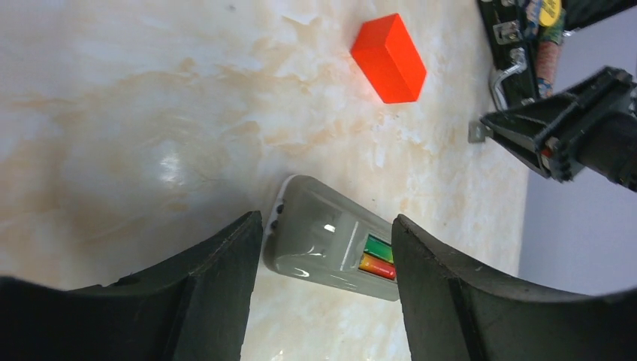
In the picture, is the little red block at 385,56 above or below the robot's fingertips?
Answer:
above
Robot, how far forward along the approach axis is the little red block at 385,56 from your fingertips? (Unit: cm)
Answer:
9.3
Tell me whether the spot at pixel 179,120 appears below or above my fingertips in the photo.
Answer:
above
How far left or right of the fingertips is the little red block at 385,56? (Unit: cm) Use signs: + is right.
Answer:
3.5
